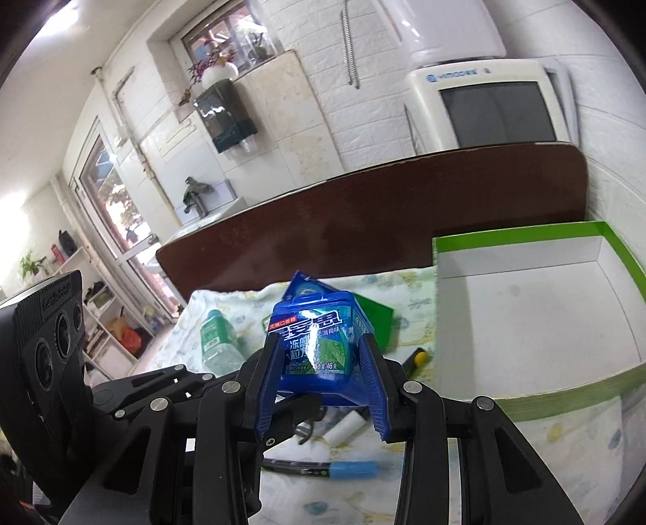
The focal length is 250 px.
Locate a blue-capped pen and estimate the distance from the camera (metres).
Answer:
(347, 470), 0.164 metres

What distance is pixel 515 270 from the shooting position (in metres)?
0.259

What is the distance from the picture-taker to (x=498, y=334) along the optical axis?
0.215 m

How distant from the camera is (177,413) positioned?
6.4 cm

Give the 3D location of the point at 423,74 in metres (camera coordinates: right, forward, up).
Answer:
(0.128, 0.215, 0.252)

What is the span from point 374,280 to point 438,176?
17.1 centimetres

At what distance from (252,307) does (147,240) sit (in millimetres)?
1372

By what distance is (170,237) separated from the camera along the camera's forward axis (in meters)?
1.205

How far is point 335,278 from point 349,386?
0.285 metres

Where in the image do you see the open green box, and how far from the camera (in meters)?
[525,323], 0.205 meters

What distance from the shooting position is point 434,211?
270mm

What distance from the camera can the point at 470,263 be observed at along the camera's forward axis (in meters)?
0.281

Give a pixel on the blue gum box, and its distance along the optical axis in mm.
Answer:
[318,347], 107 mm

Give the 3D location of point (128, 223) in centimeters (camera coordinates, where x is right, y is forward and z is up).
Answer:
(-163.5, 160.6, 44.8)

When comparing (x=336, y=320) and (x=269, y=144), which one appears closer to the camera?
(x=336, y=320)

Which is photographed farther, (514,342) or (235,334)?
(235,334)

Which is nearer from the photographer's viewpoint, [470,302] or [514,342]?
[514,342]

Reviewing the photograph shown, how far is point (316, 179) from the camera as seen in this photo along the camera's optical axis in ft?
2.744

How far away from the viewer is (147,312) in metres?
1.959

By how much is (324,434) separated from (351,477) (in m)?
0.057
